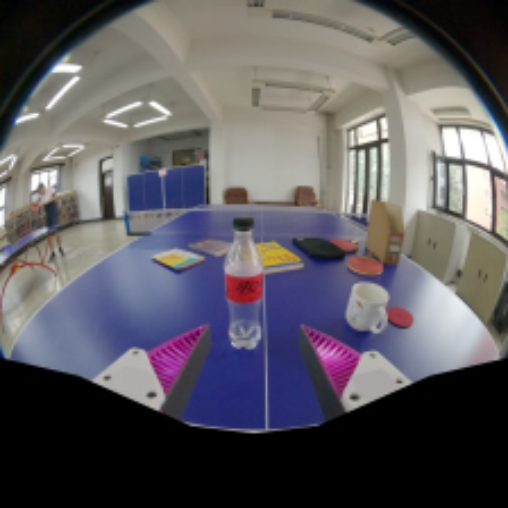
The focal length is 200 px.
Is the white cup on the right-hand or left-hand side of the red-labelled bottle in this picture?
[A] left [B] right
B
For grasp planning: is the width of the red-labelled bottle less than 20 millimetres?
[A] Yes [B] No
B
